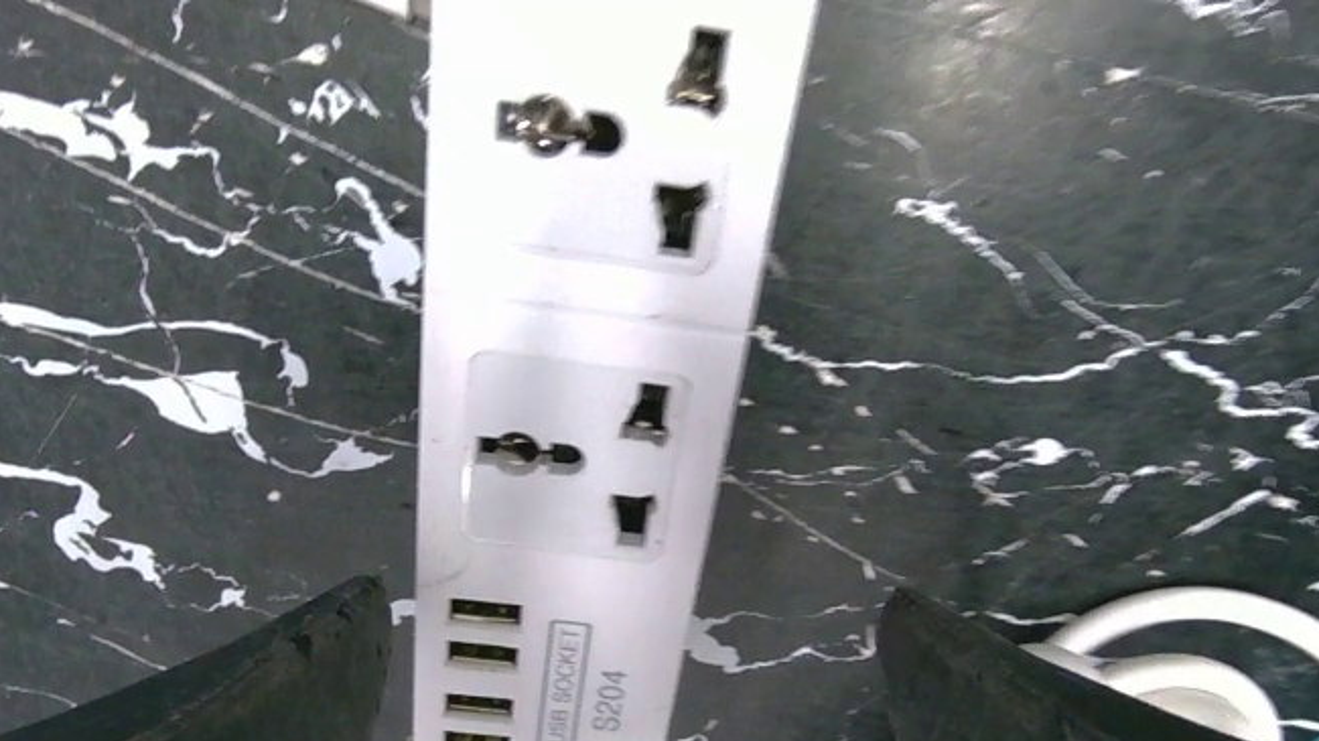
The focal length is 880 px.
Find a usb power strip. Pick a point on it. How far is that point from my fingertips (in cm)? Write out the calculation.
Where the fingertips would meet: at (631, 600), depth ≈ 14.9 cm
Usb power strip: at (609, 106), depth ≈ 11.6 cm
Forward = object depth − fingertip depth = 11.6 − 14.9 = -3.3 cm
Right of the fingertips ≈ -0.2 cm
Down from the fingertips ≈ -6.9 cm
Total distance = √(forward² + right² + down²) = √((-3.3)² + (-0.2)² + (-6.9)²) = 7.7 cm
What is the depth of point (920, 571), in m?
0.189
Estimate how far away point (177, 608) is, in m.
0.190
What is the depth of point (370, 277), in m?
0.156
